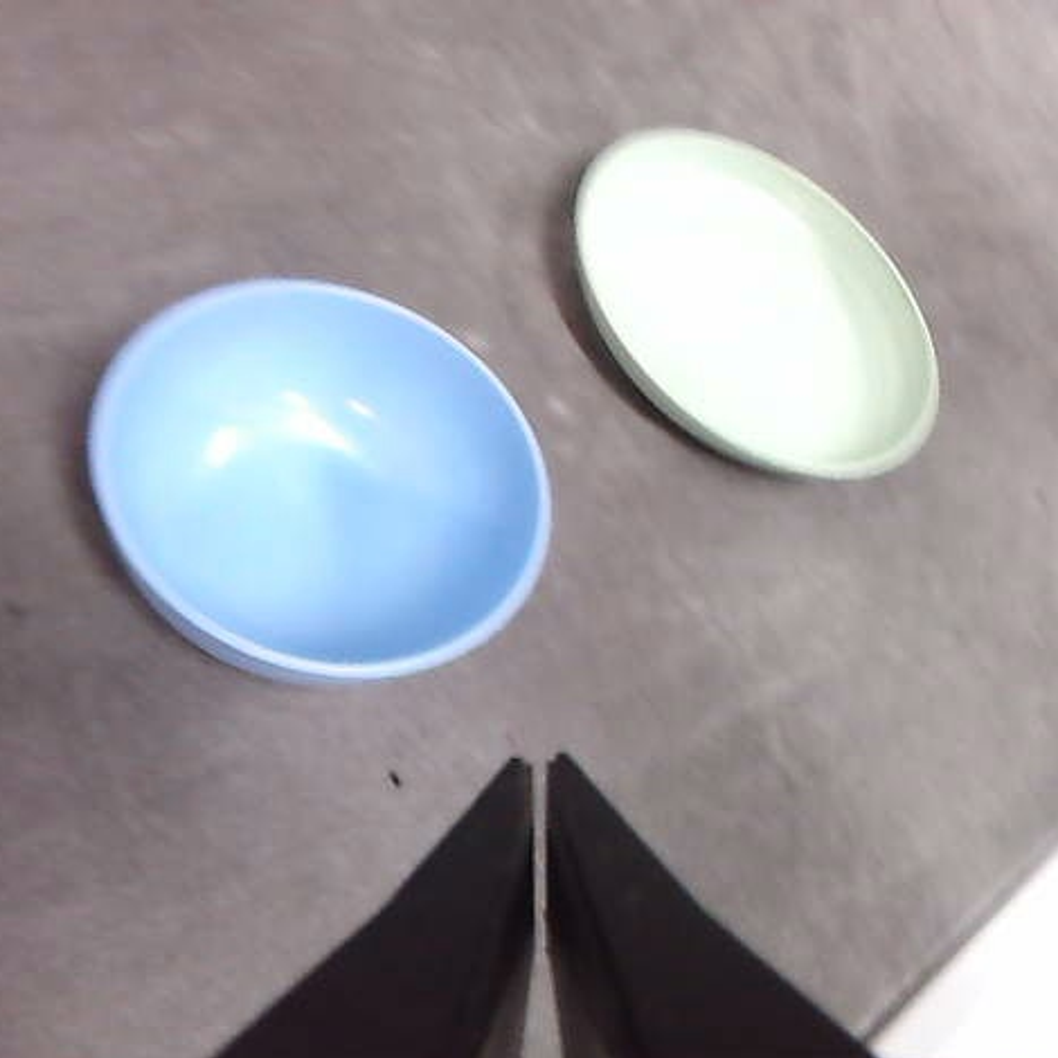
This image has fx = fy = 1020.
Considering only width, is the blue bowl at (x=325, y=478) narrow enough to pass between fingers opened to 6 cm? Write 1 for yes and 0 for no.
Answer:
0
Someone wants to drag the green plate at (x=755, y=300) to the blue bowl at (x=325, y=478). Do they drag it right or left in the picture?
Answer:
left
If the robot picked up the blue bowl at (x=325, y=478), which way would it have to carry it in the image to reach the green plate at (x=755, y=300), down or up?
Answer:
up
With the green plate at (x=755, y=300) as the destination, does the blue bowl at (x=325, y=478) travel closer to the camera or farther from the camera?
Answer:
farther
